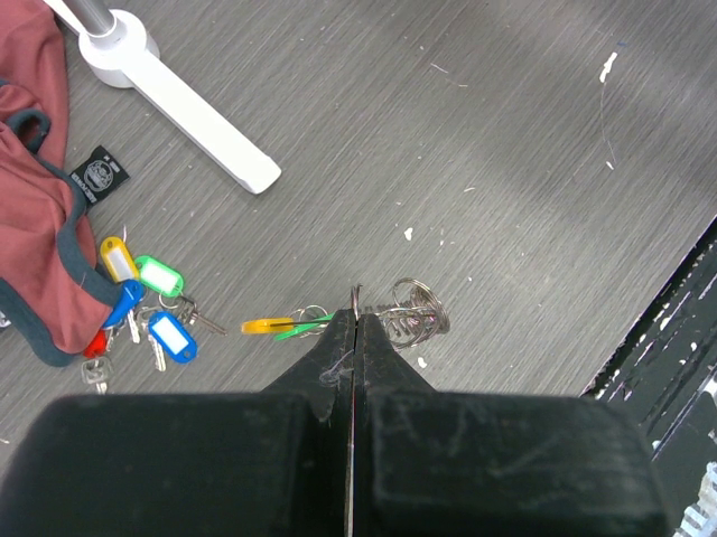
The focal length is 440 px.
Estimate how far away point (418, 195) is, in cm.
37.3
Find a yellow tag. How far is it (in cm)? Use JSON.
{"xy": [120, 265], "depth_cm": 36.1}
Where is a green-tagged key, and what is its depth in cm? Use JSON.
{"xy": [158, 276], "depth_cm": 36.1}
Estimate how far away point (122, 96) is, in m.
0.386
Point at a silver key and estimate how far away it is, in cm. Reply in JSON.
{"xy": [95, 369], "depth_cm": 35.3}
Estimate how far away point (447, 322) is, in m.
0.356
